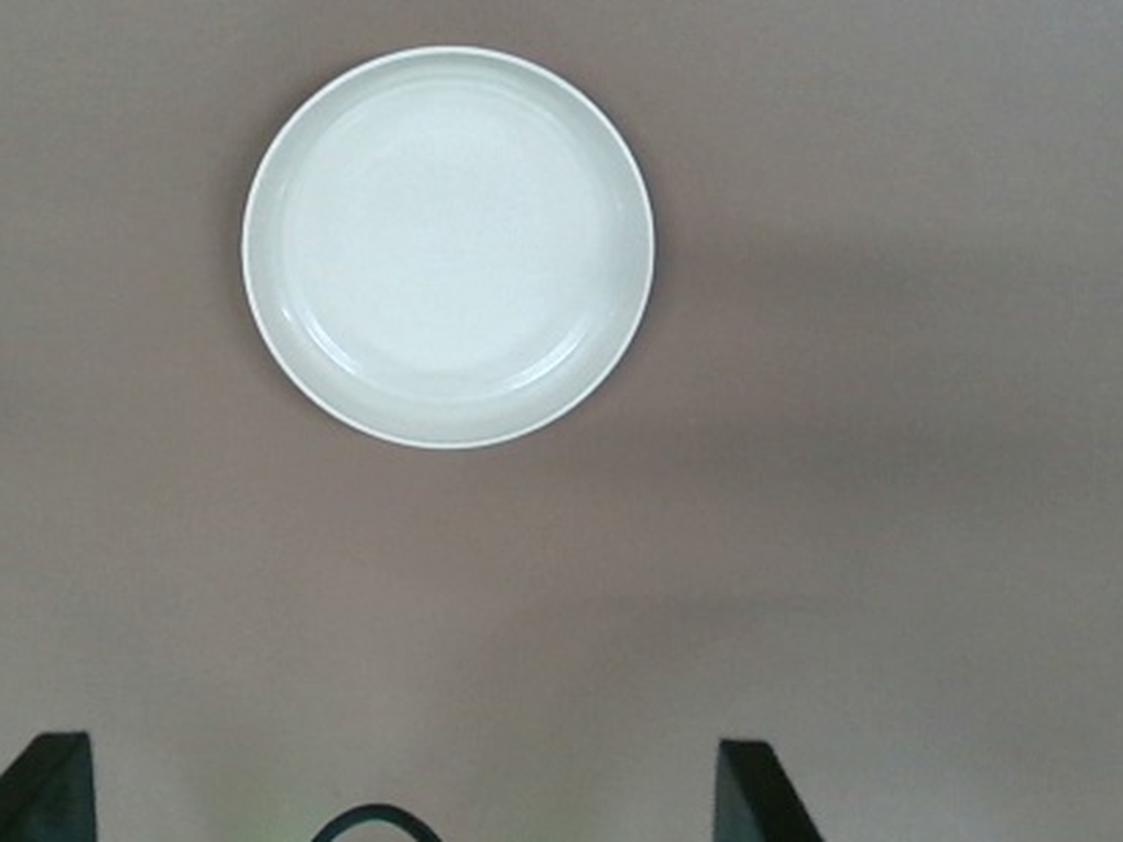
the plate measured width (m) = 0.20
